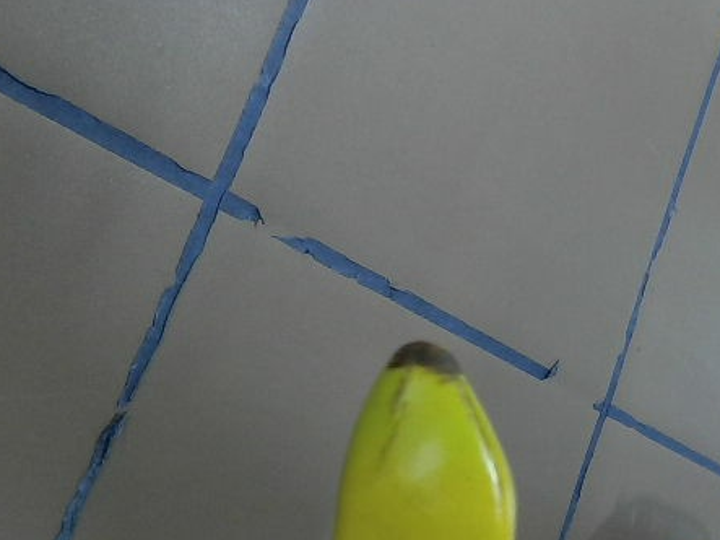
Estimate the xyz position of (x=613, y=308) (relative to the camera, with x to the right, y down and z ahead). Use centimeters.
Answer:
(19.9, 3.0, 59.7)

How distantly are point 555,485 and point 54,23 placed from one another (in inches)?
18.39

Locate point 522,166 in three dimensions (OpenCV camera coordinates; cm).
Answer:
(10.8, -6.9, 50.1)

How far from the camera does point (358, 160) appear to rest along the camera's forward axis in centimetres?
40.8

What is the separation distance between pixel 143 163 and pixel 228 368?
109 millimetres

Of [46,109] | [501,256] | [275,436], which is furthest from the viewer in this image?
[501,256]

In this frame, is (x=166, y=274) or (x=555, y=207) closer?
(x=166, y=274)

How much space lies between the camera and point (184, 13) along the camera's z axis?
0.33m

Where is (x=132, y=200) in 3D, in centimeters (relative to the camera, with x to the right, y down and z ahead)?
(-9.9, -3.0, 32.7)

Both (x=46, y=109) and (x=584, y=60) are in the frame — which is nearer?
(x=46, y=109)

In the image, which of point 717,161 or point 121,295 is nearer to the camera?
point 121,295

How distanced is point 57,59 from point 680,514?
2.213 ft

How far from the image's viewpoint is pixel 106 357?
330 mm

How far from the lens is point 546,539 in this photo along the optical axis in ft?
1.90

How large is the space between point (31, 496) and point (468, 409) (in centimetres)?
25.4

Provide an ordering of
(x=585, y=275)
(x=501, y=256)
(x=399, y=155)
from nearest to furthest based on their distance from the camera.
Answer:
1. (x=399, y=155)
2. (x=501, y=256)
3. (x=585, y=275)

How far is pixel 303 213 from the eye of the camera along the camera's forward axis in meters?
0.39

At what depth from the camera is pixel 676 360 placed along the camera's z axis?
0.68 metres

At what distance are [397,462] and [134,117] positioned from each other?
0.806ft

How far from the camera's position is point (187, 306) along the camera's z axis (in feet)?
1.16

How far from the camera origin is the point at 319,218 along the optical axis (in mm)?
396

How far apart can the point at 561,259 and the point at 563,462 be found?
0.16 meters

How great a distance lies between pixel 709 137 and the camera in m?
0.66
